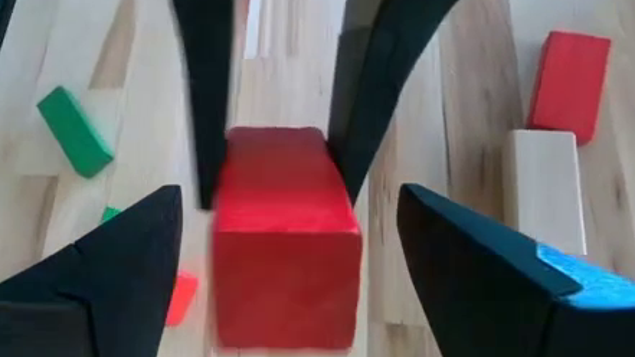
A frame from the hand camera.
Moving at the same steady speed straight from the camera, which could the gripper reach first, the plain light-wood block at column 545, row 213 or the long green block at column 87, row 150?

the plain light-wood block

To carry the red block at column 288, row 243 over to the long green block at column 87, row 150, should the arm head toward the right side of the frame?

no

Would a robot that believes the long green block at column 87, row 150 is further left than the plain light-wood block at column 545, row 213 in this view be mistaken?

no

If the plain light-wood block at column 545, row 213 were spun around to face directly toward the red block at column 288, row 243, which side of the picture would it be facing, left or right?

left

